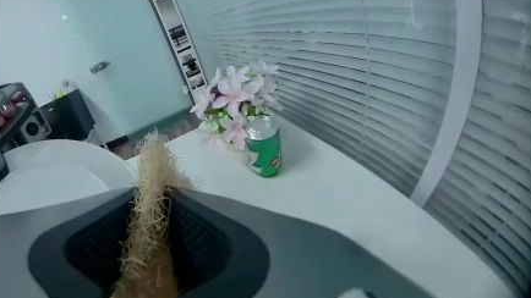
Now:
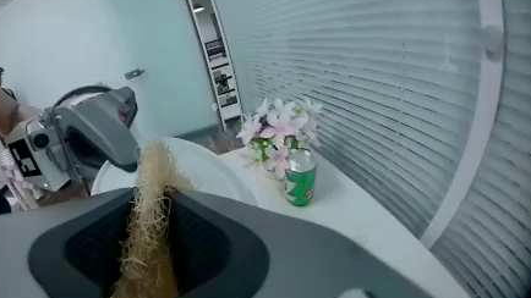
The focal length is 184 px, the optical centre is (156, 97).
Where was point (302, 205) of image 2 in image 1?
[272, 176]
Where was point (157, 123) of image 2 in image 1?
[130, 115]
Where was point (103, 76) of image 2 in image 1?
[68, 73]
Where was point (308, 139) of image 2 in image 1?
[267, 103]
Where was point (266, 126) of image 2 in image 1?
[218, 96]
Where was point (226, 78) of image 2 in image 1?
[193, 60]
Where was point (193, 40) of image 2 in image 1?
[156, 26]
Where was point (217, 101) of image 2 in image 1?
[187, 84]
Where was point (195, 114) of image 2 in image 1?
[166, 99]
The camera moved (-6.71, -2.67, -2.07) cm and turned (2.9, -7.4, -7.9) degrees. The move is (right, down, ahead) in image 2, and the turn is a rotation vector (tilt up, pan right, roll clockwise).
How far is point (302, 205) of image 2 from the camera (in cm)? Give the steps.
In image 1: (272, 176)
Lens distortion: too large to triangulate
Estimated depth ≈ 29.9 cm
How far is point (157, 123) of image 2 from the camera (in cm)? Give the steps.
In image 1: (130, 115)
Lens distortion: small
Corrected for the turn = (130, 115) rotated by (-2.9, 7.4, 7.9) degrees = (151, 122)
Parallax in x = 151 − 157 = -6 px, too small to triangulate
Estimated depth ≈ 217.6 cm
